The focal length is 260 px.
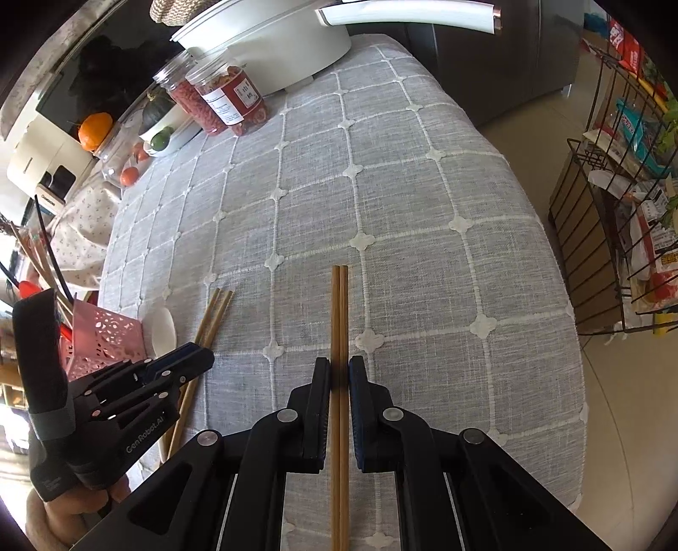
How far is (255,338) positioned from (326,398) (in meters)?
0.120

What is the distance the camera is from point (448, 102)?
189 millimetres

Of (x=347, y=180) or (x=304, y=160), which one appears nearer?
(x=347, y=180)

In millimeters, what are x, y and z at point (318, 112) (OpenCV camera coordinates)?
(-25, -209, 240)

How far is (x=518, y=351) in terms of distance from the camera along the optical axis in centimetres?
12.8

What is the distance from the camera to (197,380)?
0.198 meters

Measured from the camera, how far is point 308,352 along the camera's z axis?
17.4cm

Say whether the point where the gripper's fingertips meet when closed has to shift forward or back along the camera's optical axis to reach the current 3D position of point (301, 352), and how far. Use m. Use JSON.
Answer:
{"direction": "forward", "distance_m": 0.046}

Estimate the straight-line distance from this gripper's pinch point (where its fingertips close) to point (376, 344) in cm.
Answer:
3.8

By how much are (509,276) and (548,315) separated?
37 millimetres

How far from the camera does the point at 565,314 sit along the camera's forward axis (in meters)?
0.122

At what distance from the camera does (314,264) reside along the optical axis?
7.49 inches

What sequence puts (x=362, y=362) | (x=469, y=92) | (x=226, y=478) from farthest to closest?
(x=469, y=92) → (x=362, y=362) → (x=226, y=478)

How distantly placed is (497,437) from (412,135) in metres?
0.240

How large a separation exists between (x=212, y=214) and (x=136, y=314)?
16.6 centimetres

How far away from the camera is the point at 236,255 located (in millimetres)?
220

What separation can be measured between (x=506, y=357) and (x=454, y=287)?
54mm

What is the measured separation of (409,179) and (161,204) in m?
0.339

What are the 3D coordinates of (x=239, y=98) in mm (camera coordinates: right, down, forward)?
(-117, -229, 219)

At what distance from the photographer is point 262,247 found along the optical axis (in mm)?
211

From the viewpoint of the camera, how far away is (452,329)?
147 millimetres

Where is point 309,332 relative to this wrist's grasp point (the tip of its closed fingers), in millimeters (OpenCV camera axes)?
(-22, -13, 48)

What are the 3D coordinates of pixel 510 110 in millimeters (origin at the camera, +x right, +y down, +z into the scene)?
(469, -517, 464)

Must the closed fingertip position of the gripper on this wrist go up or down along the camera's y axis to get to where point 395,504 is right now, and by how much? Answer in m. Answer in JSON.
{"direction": "down", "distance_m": 0.093}

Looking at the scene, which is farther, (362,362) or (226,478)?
(362,362)

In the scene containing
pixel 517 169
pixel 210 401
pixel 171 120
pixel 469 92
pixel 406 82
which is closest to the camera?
pixel 210 401

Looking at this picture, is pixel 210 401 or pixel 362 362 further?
pixel 210 401
